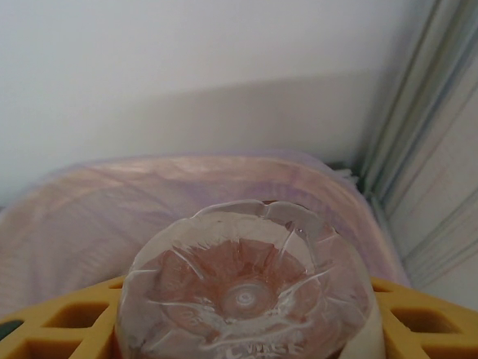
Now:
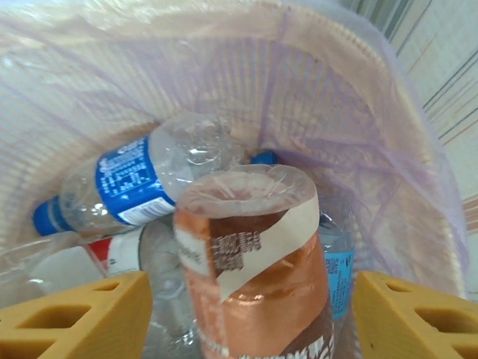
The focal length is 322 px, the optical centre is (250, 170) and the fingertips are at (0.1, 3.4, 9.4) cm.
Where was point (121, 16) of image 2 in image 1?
[182, 171]
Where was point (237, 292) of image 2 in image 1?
out of view
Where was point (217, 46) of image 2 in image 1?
[245, 188]
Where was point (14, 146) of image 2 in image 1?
[85, 250]
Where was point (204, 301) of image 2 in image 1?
out of view
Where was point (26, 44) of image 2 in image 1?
[112, 184]
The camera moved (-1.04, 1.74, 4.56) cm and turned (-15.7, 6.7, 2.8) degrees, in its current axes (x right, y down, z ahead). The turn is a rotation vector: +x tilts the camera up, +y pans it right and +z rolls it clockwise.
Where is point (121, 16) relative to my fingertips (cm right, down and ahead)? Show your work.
Match in image 1: (182, 171)
Lens distortion: small
Without the rotation = (182, 171) rotated by (15.7, -6.7, -2.8) degrees = (136, 84)
Disparity in y = 84 - 16 = 68 px
Pixels from centre = 84 - 170 = -86 px
Depth = (focal length * move down - pixels from centre * move ahead) / disparity = (322 * 1.74 - (-86) * 4.56) / 68 = (560.28 - (-392.16)) / 68 = 952.44 / 68 = 14.0 cm
Right of the camera = (x - centre x) * depth / focal length = (121 - 250) * 14.0 / 322 = -5.6 cm
Down from the camera = (y - centre y) * depth / focal length = (16 - 170) * 14.0 / 322 = -6.7 cm
From the fingertips = (right, down, depth) - fingertips = (-5.6, -6.7, 14.0) - (0.1, 3.4, 9.4) = (-5.7, -10.1, 4.6) cm
Between the fingers? no
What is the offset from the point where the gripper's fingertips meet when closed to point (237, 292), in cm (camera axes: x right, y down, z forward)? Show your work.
Match in image 1: out of view, so can't triangulate
Depth by eye ≈ 10.7 cm
Right of the camera = (x - centre x) * depth / focal length = (237 - 250) * 10.7 / 322 = -0.4 cm
Down from the camera = (y - centre y) * depth / focal length = (292 - 170) * 10.7 / 322 = 4.1 cm
From the fingertips = (right, down, depth) - fingertips = (-0.4, 4.1, 10.7) - (0.1, 3.4, 9.4) = (-0.5, 0.7, 1.3) cm
Between the fingers? maybe
